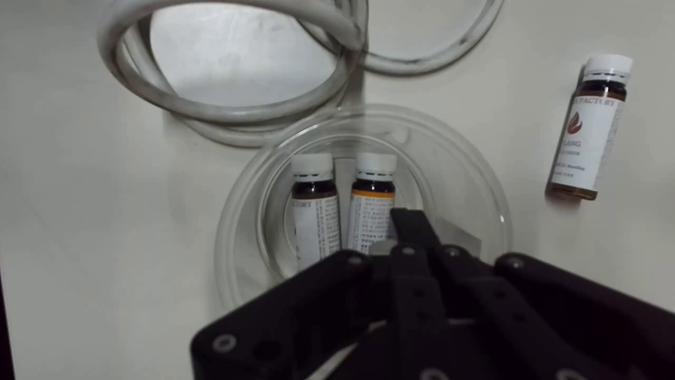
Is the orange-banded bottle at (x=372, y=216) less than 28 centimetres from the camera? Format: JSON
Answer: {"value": true}
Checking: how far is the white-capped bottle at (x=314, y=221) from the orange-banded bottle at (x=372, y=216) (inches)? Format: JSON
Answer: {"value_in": 1.2}
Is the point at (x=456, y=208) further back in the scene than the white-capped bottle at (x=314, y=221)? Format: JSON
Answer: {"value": true}
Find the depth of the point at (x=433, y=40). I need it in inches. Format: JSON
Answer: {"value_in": 8.4}
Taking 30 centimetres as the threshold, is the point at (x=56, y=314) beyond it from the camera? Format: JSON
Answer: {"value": false}
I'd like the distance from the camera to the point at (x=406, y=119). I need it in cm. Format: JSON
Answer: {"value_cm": 21.9}
